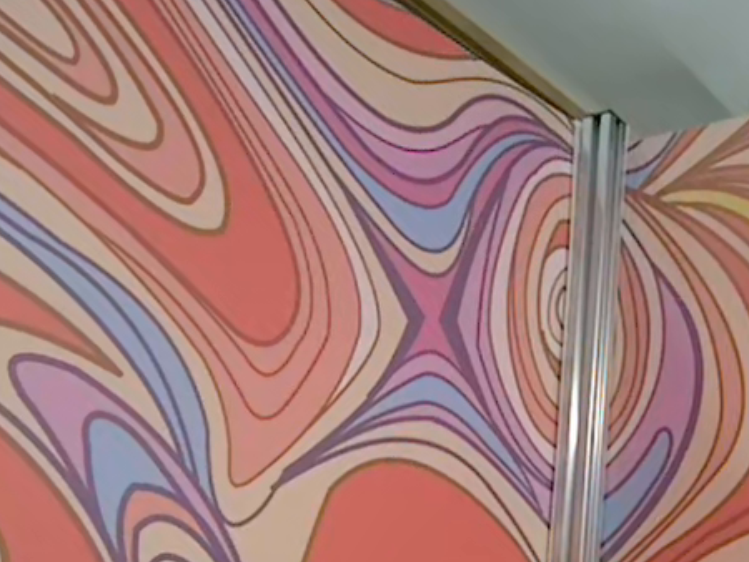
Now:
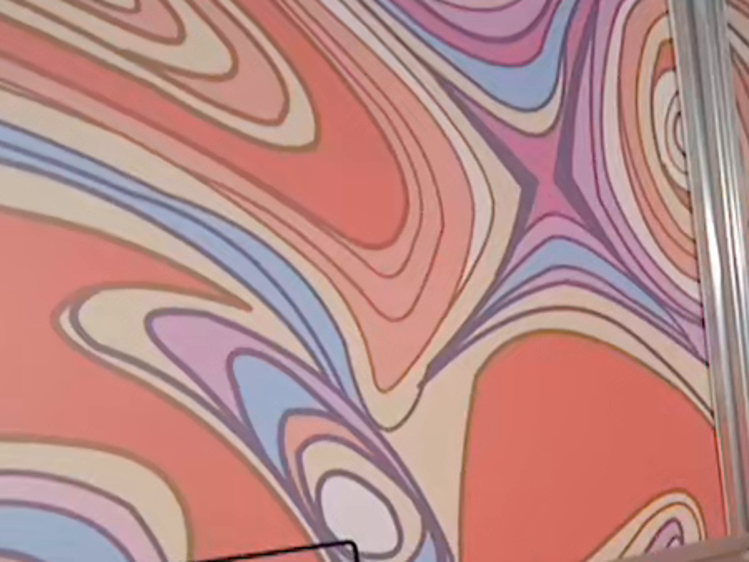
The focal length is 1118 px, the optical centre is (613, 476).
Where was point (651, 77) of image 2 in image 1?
[545, 249]
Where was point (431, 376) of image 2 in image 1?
[286, 480]
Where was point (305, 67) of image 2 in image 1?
[226, 157]
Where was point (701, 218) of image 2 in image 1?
[568, 388]
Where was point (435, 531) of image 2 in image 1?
out of view
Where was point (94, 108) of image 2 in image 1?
[9, 143]
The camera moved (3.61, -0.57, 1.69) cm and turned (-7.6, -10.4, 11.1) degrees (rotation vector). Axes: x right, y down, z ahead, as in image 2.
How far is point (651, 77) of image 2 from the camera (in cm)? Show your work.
In image 1: (545, 249)
Lens distortion: small, but non-square pixels can throw off triangulation
Depth by eye: about 94.6 cm
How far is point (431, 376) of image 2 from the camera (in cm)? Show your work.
In image 1: (286, 480)
Lens distortion: small
Corrected for the turn = (286, 480) rotated by (7.6, 10.4, -11.1) degrees = (488, 376)
Shift in x = 488 - 431 = 57 px
Pixels from centre = 488 - 613 = -125 px
Depth = (focal length * move right - pixels from centre * move ahead) / shift = (1118 * 3.61 - (-125) * 1.69) / 57 = (4035.98 - (-211.25)) / 57 = 4247.23 / 57 = 74.5 cm
